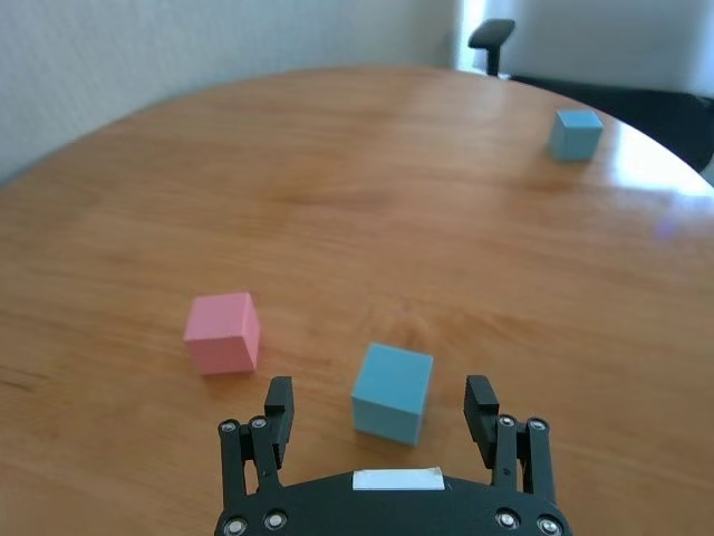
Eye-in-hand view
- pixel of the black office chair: (490, 35)
